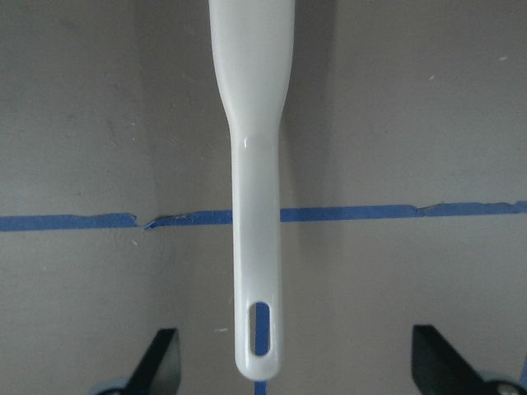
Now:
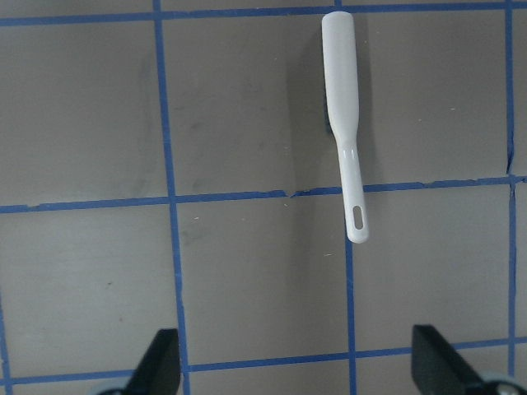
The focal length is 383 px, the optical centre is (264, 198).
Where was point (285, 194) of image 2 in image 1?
[133, 222]
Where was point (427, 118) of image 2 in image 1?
[444, 78]
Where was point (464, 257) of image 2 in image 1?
[465, 333]
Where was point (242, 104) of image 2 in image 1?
[16, 13]
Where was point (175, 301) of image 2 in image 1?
out of view
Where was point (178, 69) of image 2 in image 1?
out of view
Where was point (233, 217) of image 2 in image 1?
[23, 265]
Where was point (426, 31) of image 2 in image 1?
out of view
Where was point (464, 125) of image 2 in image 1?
[513, 97]
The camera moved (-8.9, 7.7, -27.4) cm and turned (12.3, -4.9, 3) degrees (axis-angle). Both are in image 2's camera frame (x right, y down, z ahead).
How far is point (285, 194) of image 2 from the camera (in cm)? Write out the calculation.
In image 1: (133, 222)
Lens distortion: small
With the camera's turn undone = (133, 222) rotated by (-12.3, 4.9, -3) degrees = (168, 311)
Disparity in x = 168 − 285 = -117 px
Pixels from centre = 168 − 264 = -96 px
Depth = (focal length × move right − pixels from centre × move ahead) ÷ disparity = (383 × (-8.9) − (-96) × (-27.4)) ÷ (-117) = (-3408.7 − 2630.4) ÷ (-117) = -6039.1 ÷ (-117) = 51.6 cm
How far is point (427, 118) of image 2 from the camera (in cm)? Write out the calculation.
In image 1: (444, 78)
Lens distortion: small
With the camera's turn undone = (444, 78) rotated by (-12.3, 4.9, -3) degrees = (472, 151)
Disparity in x = 472 − 427 = 45 px
Pixels from centre = 472 − 264 = 208 px
Depth = (focal length × move right − pixels from centre × move ahead) ÷ disparity = (383 × (-8.9) − 208 × (-27.4)) ÷ 45 = (-3408.7 − (-5699.2)) ÷ 45 = 2290.5 ÷ 45 = 50.9 cm
